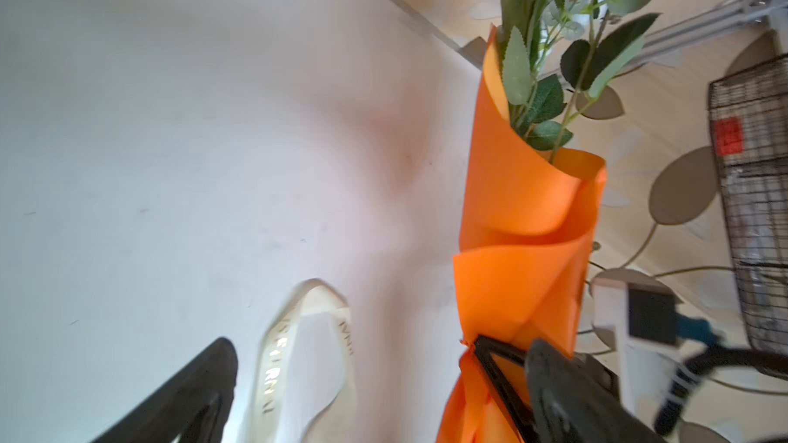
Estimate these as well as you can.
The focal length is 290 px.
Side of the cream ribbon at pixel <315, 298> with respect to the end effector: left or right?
Left, that's it.

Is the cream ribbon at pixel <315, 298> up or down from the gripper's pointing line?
The gripper should go down.

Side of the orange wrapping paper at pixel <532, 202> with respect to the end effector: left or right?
Right, that's it.

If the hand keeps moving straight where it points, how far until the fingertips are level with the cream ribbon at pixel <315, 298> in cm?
Something like 15.9 cm.

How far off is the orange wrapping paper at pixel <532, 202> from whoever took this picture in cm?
It's 18.4 cm away.

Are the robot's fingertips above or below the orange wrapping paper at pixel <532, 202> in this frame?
In the frame, the robot's fingertips are below the orange wrapping paper at pixel <532, 202>.

